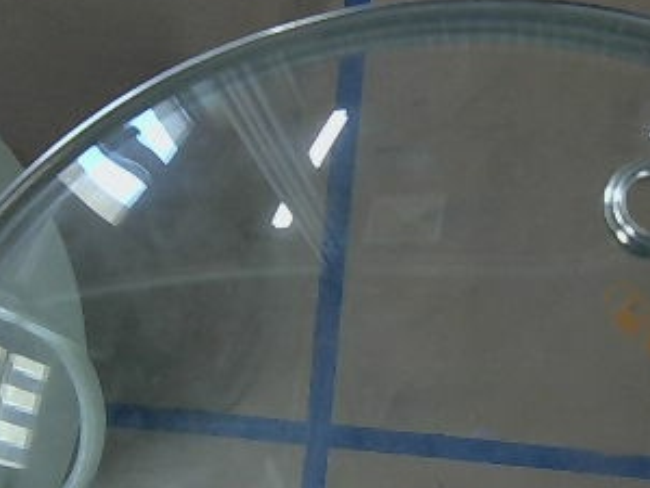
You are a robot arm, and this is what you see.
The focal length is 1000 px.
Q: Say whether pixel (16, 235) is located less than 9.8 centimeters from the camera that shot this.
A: no
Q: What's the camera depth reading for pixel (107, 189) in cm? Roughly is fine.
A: 20
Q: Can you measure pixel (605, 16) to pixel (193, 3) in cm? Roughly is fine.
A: 25
